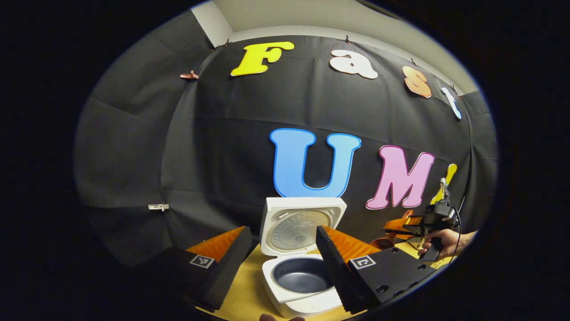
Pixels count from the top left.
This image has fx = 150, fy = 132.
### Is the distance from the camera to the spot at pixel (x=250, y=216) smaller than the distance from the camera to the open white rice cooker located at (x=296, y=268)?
no

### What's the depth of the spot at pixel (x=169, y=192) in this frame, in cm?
about 47.7cm

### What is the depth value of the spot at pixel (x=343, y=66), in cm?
about 45.9cm

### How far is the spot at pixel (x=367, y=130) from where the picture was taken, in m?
about 0.459m

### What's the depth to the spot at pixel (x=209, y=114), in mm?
about 551mm

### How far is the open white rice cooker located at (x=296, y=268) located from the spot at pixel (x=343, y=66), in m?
about 0.941m

